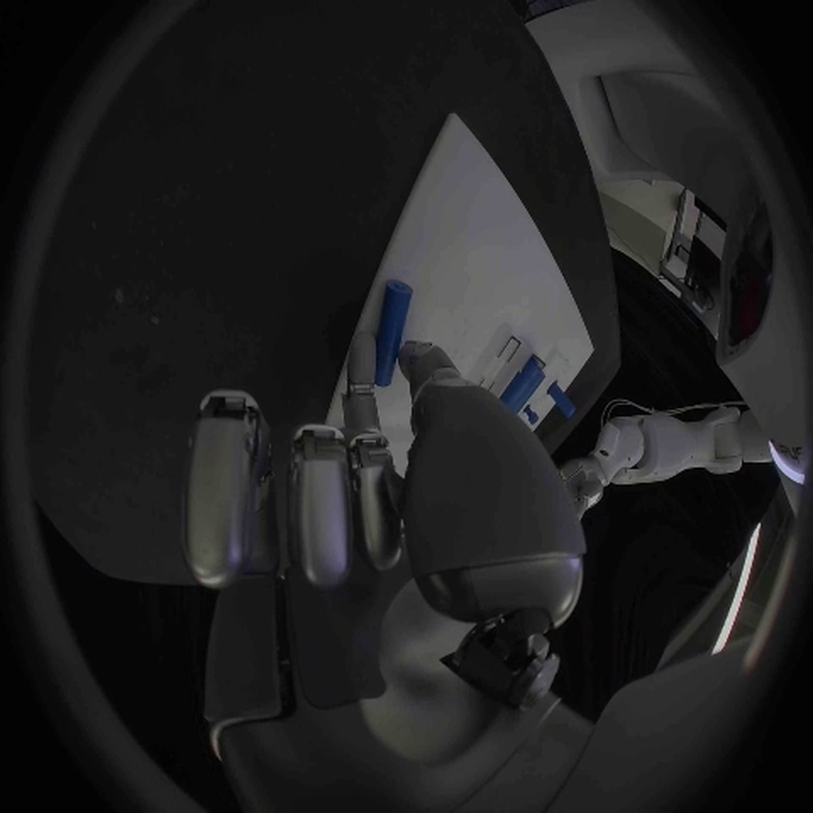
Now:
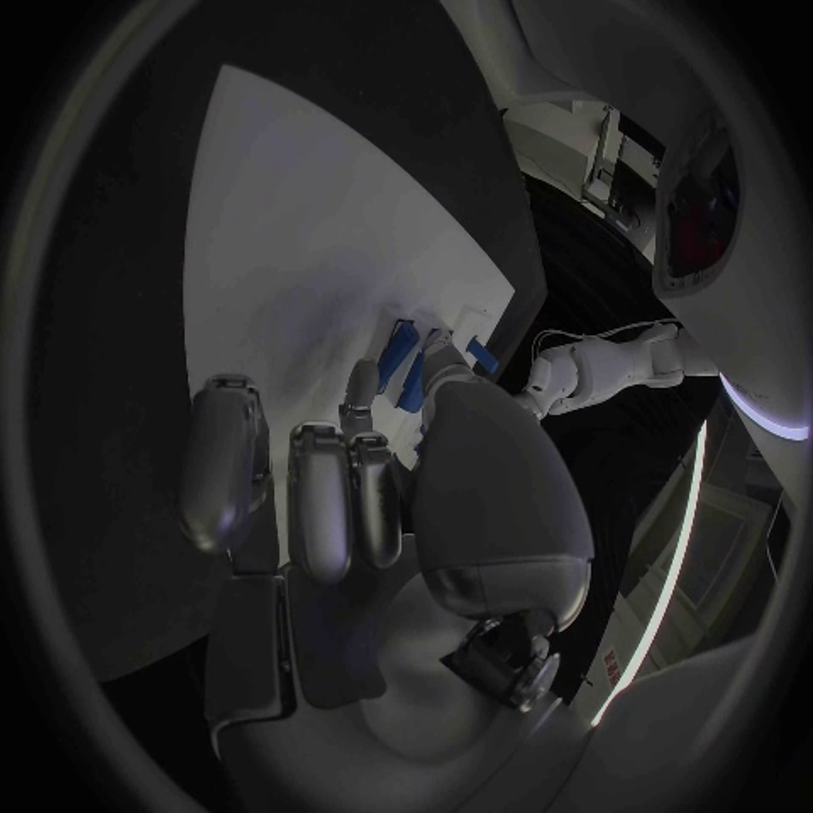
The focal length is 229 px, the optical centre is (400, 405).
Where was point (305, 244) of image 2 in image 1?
[464, 249]
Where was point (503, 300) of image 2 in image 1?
[583, 355]
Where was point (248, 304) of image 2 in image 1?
[418, 273]
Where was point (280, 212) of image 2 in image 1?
[454, 219]
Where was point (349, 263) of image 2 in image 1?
[486, 276]
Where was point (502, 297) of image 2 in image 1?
[582, 351]
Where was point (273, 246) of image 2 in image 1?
[445, 241]
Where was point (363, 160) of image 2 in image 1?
[507, 203]
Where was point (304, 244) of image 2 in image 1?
[463, 249]
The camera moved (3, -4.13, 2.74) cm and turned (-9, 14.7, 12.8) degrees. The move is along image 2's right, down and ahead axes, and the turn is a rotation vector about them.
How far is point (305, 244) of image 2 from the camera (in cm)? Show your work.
Same point in image 1: (464, 249)
Lens distortion: too large to triangulate
Depth by eye ≈ 8.7 cm
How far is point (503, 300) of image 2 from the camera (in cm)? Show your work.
Same point in image 1: (583, 355)
Lens distortion: too large to triangulate
Depth by eye ≈ 31.7 cm
